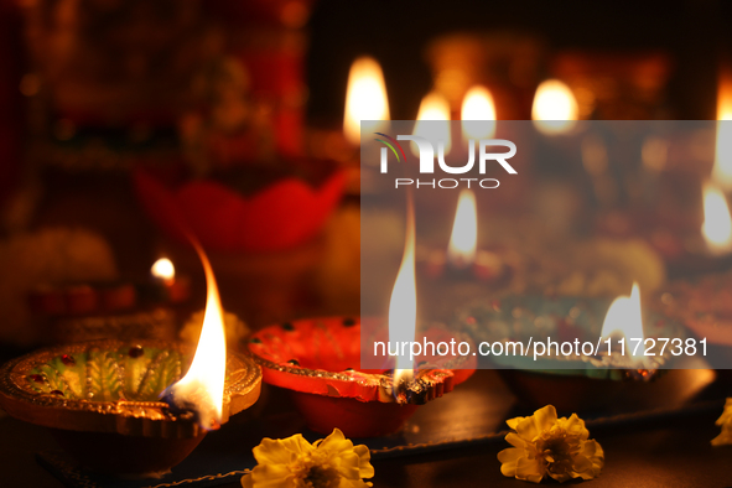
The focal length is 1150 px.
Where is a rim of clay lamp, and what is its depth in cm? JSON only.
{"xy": [342, 377], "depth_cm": 34.7}
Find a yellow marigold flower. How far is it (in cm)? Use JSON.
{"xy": [550, 448], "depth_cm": 34.8}
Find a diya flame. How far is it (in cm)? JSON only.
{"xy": [204, 359], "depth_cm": 33.2}
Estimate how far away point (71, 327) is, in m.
0.43
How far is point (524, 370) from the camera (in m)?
0.38
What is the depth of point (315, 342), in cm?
40.0
